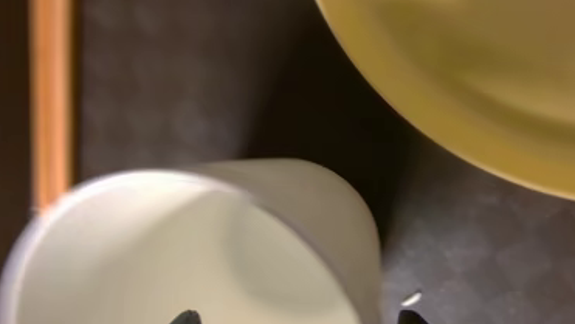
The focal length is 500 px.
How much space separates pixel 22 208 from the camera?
20.3 centimetres

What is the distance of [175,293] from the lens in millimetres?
146

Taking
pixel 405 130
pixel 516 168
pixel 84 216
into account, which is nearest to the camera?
pixel 84 216

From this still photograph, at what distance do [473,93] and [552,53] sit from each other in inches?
0.95

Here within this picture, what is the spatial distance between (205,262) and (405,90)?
82 millimetres

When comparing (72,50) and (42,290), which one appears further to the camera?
(72,50)

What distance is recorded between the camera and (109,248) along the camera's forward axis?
0.12m

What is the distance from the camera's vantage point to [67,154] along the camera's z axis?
0.19 meters

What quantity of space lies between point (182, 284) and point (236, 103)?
0.06m

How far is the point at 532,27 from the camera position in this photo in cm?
14.4

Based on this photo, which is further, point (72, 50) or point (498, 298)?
point (72, 50)

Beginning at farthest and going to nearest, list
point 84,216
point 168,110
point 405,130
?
point 168,110 → point 405,130 → point 84,216

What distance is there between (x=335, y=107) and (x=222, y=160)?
4.5cm

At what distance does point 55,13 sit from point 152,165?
2.63 inches

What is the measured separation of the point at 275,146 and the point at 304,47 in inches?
1.36

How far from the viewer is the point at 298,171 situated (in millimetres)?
151

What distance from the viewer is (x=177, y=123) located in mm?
182

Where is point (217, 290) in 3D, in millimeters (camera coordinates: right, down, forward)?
(-23, 42, 164)

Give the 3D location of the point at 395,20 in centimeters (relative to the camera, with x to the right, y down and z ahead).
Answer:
(3.3, -4.3, 15.3)

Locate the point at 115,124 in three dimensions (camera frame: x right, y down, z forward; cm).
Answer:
(-6.4, -1.4, 18.9)

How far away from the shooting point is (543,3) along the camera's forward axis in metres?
0.14

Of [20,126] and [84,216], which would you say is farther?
[20,126]

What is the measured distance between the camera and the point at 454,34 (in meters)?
0.15
